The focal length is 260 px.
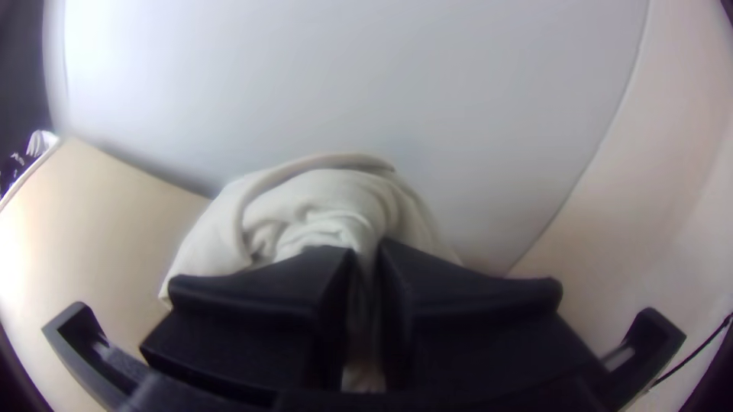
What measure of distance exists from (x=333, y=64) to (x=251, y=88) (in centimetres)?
16.8

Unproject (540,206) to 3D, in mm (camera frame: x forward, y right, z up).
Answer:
(528, 415, -75)

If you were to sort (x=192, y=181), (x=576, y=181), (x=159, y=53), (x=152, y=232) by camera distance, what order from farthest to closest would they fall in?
(x=192, y=181) → (x=576, y=181) → (x=159, y=53) → (x=152, y=232)

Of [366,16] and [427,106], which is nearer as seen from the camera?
[366,16]

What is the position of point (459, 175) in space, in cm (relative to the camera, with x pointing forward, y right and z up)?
(50.7, 18.5, 0.0)

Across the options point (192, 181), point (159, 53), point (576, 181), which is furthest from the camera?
point (192, 181)

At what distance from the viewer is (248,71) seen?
0.430m

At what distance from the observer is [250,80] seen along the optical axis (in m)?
0.440

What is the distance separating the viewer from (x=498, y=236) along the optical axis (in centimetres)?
59.3

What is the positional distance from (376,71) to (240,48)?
258mm

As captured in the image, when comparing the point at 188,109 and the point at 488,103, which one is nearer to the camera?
the point at 488,103

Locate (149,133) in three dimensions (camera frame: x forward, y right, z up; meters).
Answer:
(0.528, -0.598, 0.115)

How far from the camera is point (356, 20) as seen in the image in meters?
0.370

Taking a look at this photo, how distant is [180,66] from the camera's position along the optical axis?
0.427 metres

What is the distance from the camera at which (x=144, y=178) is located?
17.79 inches

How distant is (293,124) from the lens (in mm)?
483

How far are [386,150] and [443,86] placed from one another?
0.160 m

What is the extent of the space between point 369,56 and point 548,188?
1.582 feet

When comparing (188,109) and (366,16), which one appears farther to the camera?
(188,109)

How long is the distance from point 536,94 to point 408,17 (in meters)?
0.268

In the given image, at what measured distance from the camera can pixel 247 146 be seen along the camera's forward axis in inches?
20.43

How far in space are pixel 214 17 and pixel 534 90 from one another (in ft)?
2.020

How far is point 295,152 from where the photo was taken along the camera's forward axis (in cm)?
51.4
